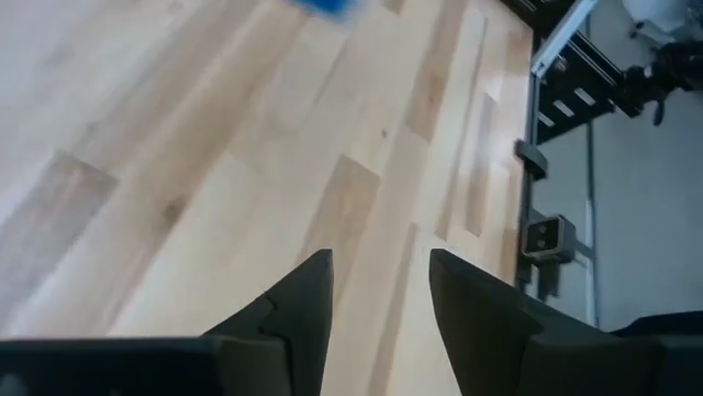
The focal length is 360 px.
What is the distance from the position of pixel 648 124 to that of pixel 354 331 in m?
3.835

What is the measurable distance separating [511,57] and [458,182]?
0.284 m

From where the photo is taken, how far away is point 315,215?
11.74 inches

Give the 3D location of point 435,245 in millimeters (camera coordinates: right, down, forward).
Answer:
(80, 44, 350)

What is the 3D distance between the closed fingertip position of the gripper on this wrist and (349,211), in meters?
0.206

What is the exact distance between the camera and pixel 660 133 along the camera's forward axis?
10.203 feet

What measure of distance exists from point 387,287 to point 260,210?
126mm

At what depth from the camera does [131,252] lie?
0.741 ft

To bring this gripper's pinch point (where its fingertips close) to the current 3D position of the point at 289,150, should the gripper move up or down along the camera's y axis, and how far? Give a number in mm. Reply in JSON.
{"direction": "up", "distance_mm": 63}

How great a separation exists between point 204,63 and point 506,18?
1.681ft

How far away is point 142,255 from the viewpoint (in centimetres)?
22.8

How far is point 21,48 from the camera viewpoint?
0.765 feet

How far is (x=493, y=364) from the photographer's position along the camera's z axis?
0.069 m

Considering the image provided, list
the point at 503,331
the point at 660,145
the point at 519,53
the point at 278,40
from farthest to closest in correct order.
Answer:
the point at 660,145 > the point at 519,53 > the point at 278,40 > the point at 503,331

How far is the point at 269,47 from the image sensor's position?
331 millimetres

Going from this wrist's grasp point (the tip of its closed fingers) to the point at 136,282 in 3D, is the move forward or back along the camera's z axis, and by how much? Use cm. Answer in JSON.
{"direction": "forward", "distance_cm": 11.2}

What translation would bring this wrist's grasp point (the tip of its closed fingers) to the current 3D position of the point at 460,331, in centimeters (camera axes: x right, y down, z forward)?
(1.5, 1.2, -2.6)

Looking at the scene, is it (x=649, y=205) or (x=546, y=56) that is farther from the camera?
(x=649, y=205)

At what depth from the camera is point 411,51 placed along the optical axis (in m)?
0.433

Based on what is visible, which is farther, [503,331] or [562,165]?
[562,165]

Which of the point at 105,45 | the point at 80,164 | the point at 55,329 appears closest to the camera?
the point at 55,329

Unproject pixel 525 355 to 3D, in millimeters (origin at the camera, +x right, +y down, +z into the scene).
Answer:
(28, 26, 59)

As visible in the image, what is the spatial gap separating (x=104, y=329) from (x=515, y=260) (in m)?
0.380

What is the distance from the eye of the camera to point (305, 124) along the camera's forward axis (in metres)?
0.323

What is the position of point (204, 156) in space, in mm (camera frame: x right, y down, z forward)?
(-113, -34, 269)

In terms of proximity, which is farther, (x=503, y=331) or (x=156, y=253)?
(x=156, y=253)

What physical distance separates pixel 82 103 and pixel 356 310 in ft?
0.811
